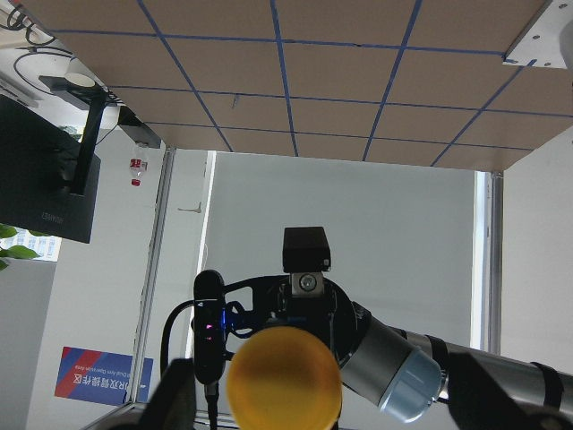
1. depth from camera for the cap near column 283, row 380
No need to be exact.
Close to 176 millimeters.
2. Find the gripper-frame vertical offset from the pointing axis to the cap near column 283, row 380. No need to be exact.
Should be 14 millimeters down.
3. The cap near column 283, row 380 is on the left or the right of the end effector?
Confirmed: left.
